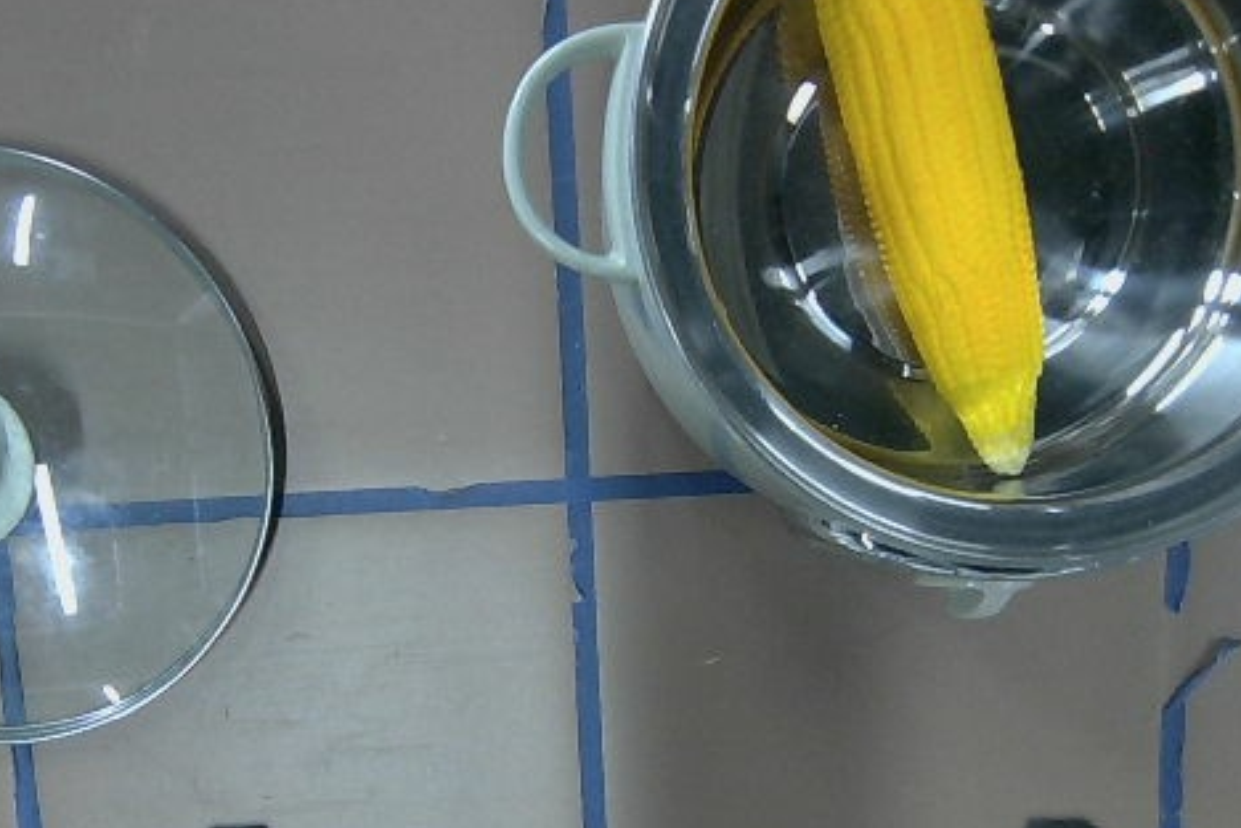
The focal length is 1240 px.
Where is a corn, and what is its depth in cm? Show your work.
Pixel: (913, 67)
Endpoints: (868, 215), (1020, 179)
Size in pixels = √((1020 - 868)² + (215 - 179)²) = 156 px
Actual size ≈ 4.8 cm
Distance = focal length · actual size / size in pixels = 1240 · 4.8 / 156 = 38.2 cm
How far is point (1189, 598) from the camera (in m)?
0.50
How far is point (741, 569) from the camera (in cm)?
50.2
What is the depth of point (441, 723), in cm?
51.5
